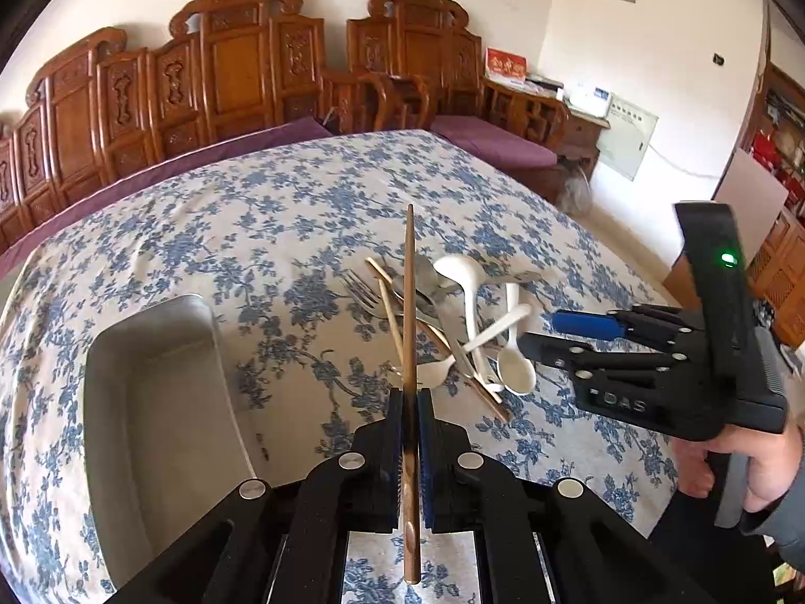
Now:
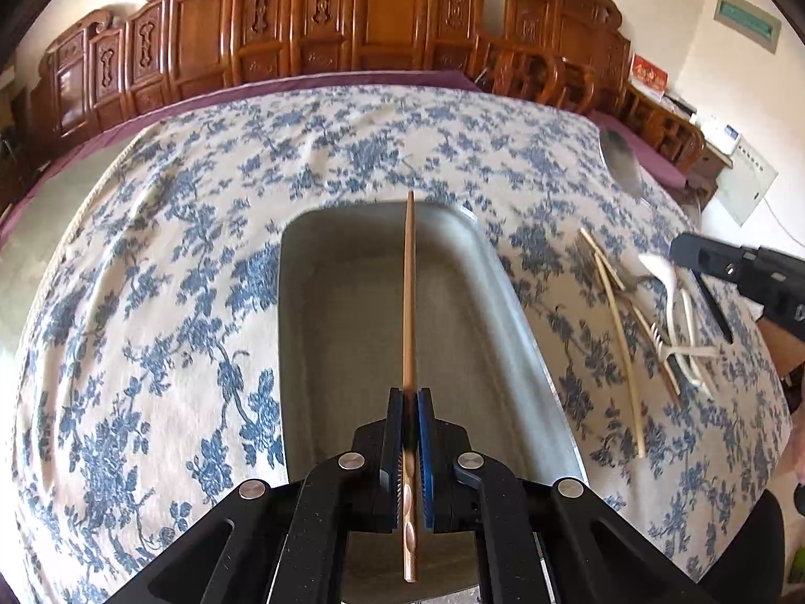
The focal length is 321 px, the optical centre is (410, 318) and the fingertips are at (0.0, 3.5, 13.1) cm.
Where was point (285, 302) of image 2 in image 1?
[97, 409]
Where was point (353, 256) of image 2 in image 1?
[157, 352]
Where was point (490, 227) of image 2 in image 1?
[267, 290]
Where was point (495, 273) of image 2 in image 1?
[215, 351]
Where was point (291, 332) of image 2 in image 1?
[110, 428]
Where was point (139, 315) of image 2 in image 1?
[39, 429]
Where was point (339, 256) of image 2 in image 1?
[147, 354]
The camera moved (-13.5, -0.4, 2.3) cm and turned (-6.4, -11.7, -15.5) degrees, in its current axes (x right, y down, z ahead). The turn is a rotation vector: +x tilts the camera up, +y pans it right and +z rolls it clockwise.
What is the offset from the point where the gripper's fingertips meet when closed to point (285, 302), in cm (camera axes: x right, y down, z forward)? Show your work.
Same point in image 1: (97, 409)
Lens distortion: too large to triangulate
Depth by eye ≈ 15.9 cm
Right of the camera ≈ -6.5 cm
Down from the camera ≈ -0.8 cm
From the fingertips = (right, down, depth) - fingertips = (-6.5, -0.8, 15.9) - (0.0, 3.5, 13.1) = (-6.5, -4.3, 2.8) cm
Between the fingers? no
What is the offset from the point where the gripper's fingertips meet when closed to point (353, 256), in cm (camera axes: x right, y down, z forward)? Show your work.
Same point in image 1: (157, 352)
Lens distortion: too large to triangulate
Depth by eye ≈ 22.5 cm
Right of the camera = (x - centre x) · depth / focal length = (353 - 410) · 22.5 / 321 = -4.0 cm
Down from the camera = (y - centre y) · depth / focal length = (256 - 318) · 22.5 / 321 = -4.3 cm
From the fingertips = (right, down, depth) - fingertips = (-4.0, -4.3, 22.5) - (0.0, 3.5, 13.1) = (-4.0, -7.8, 9.4) cm
Between the fingers? no
